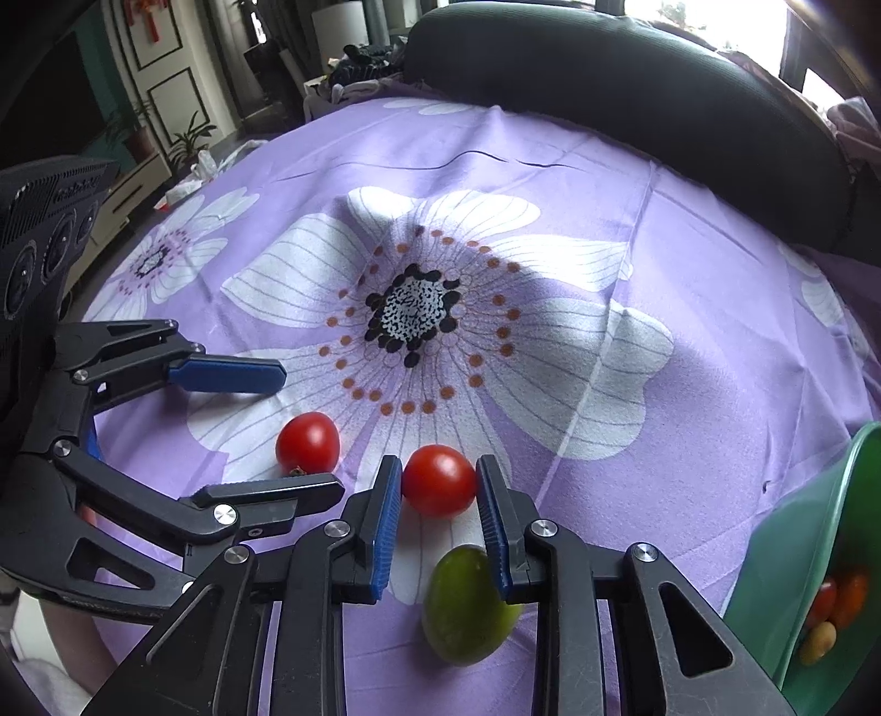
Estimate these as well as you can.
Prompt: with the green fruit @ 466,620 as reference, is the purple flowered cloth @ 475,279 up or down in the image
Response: up

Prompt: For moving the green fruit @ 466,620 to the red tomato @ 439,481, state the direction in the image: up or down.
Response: up

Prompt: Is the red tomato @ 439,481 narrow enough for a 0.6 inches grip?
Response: no

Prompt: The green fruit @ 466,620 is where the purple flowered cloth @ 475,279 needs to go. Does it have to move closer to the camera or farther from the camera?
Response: closer

